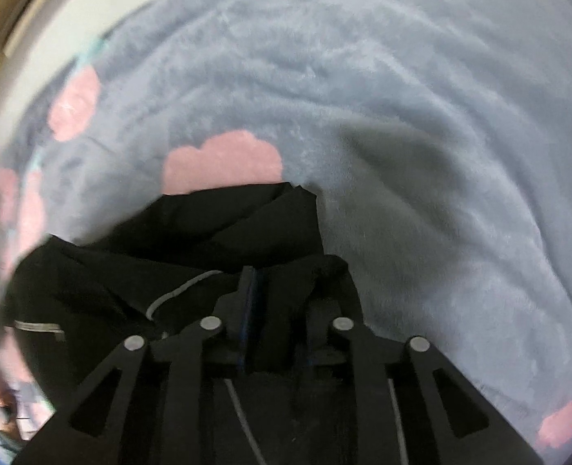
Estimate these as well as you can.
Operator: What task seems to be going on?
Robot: Handling or folding a black garment or cloth.
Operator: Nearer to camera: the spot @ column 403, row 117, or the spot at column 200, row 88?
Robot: The spot @ column 403, row 117.
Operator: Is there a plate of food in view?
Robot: No.
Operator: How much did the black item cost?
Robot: The photo can't show that.
